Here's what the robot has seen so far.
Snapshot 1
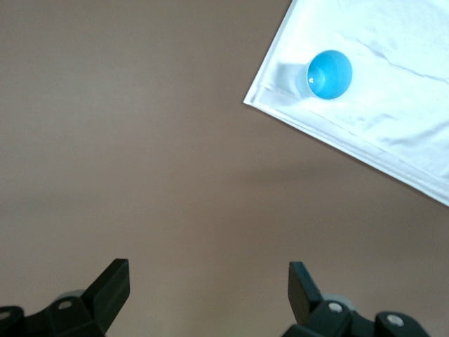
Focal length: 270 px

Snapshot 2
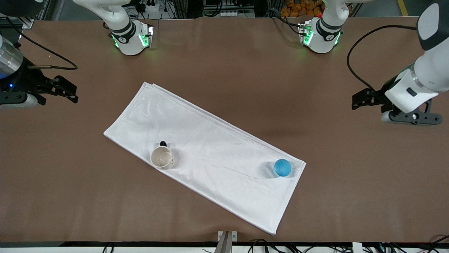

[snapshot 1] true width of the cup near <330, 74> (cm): 9.5
